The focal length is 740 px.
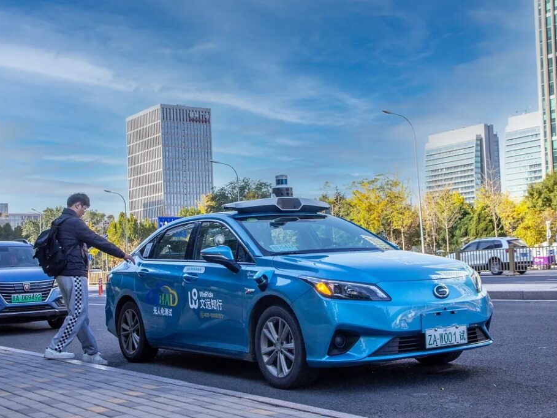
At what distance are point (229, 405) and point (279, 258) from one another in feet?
5.22

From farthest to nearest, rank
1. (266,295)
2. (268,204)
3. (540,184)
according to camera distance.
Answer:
(540,184) → (268,204) → (266,295)

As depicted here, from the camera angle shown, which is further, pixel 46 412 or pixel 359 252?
pixel 359 252

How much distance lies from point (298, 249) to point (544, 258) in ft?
92.3

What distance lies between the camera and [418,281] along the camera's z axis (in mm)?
5951

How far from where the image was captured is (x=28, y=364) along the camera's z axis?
804 centimetres

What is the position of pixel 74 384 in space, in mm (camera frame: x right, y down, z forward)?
(-1820, 1566, 6570)

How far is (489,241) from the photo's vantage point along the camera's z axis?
3382cm

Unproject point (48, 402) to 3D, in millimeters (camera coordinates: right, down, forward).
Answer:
(-1791, 1507, 5742)

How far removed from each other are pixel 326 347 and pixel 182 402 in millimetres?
1178

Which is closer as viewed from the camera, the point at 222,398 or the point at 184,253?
the point at 222,398

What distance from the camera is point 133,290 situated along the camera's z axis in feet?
27.4

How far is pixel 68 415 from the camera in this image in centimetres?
517

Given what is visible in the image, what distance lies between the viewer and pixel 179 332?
756 cm

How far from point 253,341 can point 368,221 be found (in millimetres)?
54201

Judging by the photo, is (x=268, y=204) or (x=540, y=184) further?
(x=540, y=184)

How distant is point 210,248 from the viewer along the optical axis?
271 inches

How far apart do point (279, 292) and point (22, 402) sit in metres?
2.20

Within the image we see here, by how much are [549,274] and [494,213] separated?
39.7m

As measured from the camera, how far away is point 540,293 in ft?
49.4

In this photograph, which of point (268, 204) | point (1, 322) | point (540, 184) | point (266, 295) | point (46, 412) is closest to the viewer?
point (46, 412)

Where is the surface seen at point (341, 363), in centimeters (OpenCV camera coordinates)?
(49, 121, 573)

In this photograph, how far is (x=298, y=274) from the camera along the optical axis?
6.06m
